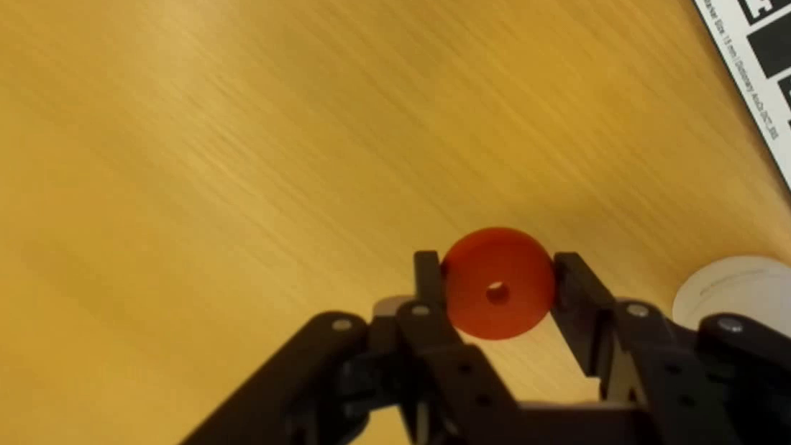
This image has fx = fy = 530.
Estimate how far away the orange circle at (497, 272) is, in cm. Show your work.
Real size: about 3.7 cm
Edges: (491, 227), (507, 339)
Size in the image = sqrt((507 - 491)^2 + (339 - 227)^2) = 113 px
Depth = focal length * real size / size in the image = 530 * 3.7 / 113 = 17.4 cm
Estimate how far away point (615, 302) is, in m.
0.13
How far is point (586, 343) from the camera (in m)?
0.14
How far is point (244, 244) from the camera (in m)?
0.29
